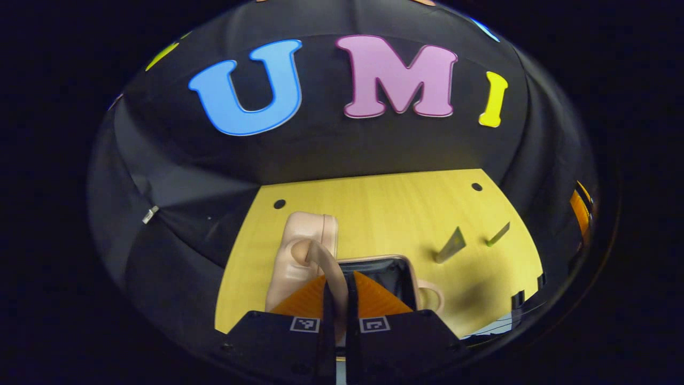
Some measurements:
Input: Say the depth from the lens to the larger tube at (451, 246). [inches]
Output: 14.4 in
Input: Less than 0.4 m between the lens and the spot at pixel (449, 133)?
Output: no
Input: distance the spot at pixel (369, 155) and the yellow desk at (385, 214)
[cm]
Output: 24.6 cm
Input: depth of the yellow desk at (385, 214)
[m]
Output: 0.577 m
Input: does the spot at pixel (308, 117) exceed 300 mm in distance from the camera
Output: yes
